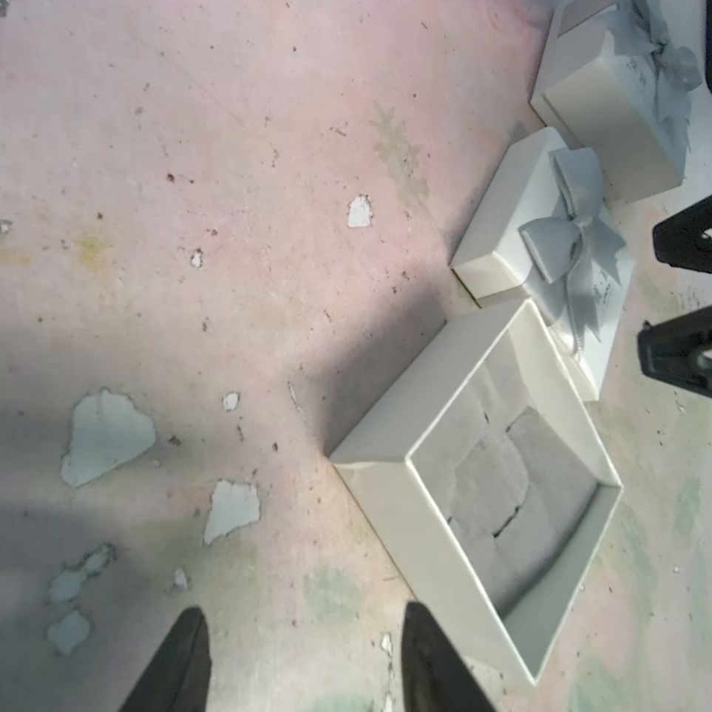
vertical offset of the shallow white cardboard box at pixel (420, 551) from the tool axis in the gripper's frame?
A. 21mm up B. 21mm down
B
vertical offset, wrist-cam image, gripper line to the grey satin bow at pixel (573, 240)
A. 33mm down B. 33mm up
B
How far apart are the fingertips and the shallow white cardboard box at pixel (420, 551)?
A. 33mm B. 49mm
B
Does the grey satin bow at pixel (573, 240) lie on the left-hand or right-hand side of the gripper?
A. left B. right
B
